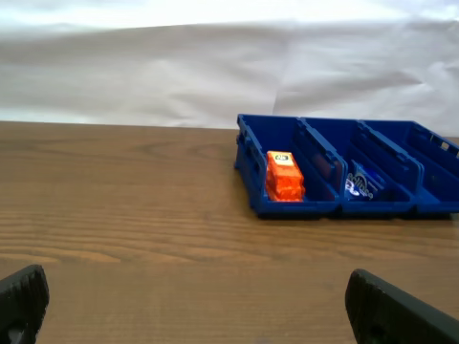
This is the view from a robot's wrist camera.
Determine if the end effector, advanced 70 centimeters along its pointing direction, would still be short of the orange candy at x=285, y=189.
no
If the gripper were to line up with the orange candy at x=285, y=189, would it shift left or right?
right
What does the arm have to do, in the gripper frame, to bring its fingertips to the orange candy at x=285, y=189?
10.6 centimeters right; 12.7 centimeters down; 29.0 centimeters forward
